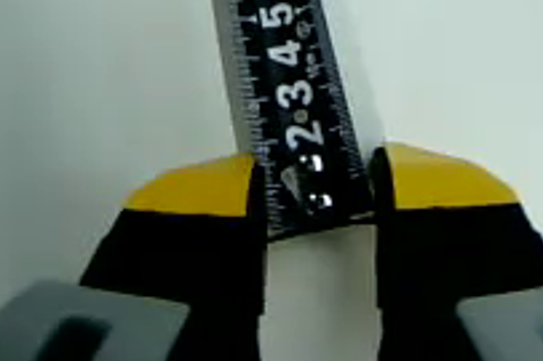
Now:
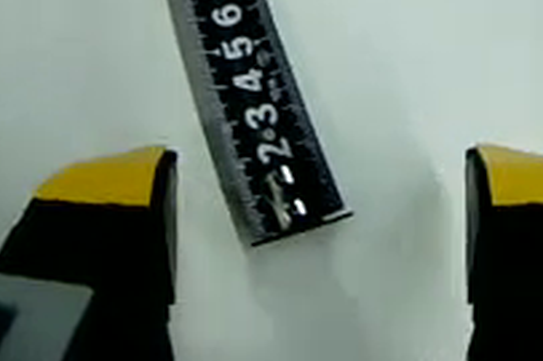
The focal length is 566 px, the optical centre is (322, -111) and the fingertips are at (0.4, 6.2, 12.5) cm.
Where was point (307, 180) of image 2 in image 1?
[337, 171]
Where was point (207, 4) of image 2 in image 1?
out of view
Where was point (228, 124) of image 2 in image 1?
[256, 100]
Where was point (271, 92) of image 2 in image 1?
[308, 68]
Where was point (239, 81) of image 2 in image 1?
[274, 53]
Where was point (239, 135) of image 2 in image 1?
[267, 113]
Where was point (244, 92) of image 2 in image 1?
[278, 65]
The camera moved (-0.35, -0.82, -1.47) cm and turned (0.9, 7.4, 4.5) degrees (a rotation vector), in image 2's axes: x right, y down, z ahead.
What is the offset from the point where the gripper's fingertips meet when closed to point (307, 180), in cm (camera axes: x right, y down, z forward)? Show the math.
Match in image 1: (337, 171)
Lens distortion: too large to triangulate
Depth ~ 12.6 cm
Right of the camera ~ -0.4 cm
Down from the camera ~ 7.1 cm
Offset = (right, down, depth) - fingertips = (-0.4, 7.1, 12.6) - (0.4, 6.2, 12.5) = (-0.8, 0.9, 0.1) cm
Would the fingertips close on that exact spot? yes
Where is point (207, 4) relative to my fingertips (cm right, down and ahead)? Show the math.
Match in image 1: out of view, so can't triangulate
Depth ~ 15.4 cm
Right of the camera = (x - centre x) * depth / focal length = (207 - 322) * 15.4 / 566 = -3.1 cm
Down from the camera = (y - centre y) * depth / focal length = (4 - (-111)) * 15.4 / 566 = 3.1 cm
Offset = (right, down, depth) - fingertips = (-3.1, 3.1, 15.4) - (0.4, 6.2, 12.5) = (-3.5, -3.1, 2.9) cm
Would the fingertips close on that exact spot? no
